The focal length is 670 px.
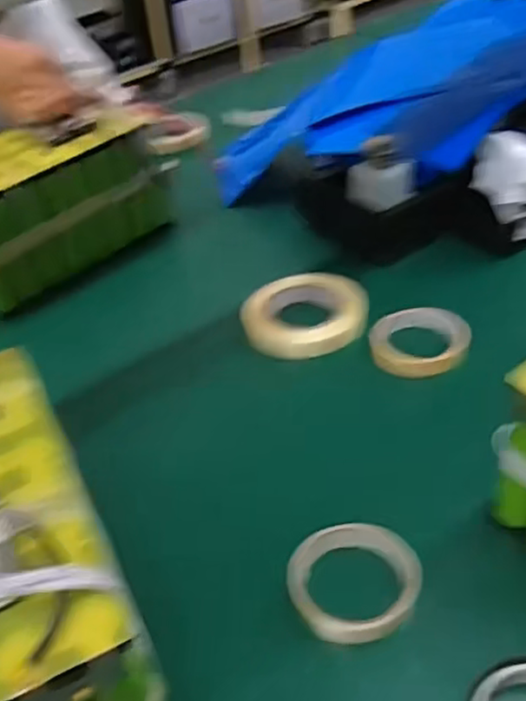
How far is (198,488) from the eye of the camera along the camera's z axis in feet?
1.869

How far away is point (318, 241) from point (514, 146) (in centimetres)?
25.0

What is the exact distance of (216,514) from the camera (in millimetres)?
558

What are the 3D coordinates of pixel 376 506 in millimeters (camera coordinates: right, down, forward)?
(101, 139, 582)

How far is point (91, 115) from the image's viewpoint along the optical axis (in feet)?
2.816

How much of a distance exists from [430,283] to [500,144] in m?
0.183

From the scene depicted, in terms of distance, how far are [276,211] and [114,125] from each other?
0.226 metres

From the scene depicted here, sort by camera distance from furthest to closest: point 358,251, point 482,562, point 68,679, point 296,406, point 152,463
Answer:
1. point 358,251
2. point 296,406
3. point 152,463
4. point 482,562
5. point 68,679

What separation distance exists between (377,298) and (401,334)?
0.157 metres

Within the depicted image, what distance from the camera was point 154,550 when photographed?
518mm

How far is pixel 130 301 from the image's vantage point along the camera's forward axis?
2.474 ft

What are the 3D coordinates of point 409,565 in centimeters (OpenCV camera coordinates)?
(10.4, 15.3, 46.1)

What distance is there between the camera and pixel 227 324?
74.4 cm

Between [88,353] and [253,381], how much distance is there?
0.162m

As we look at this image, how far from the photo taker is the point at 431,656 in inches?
17.51

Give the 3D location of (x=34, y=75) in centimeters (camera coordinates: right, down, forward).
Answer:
(-27.9, -33.2, 85.8)

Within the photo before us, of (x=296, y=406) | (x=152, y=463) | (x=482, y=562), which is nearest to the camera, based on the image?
(x=482, y=562)

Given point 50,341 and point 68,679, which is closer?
point 68,679

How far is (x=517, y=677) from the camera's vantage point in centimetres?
39.3

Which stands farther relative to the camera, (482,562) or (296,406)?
(296,406)

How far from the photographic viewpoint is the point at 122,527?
517 mm

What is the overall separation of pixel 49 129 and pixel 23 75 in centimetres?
7.5

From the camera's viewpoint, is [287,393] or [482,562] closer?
[482,562]
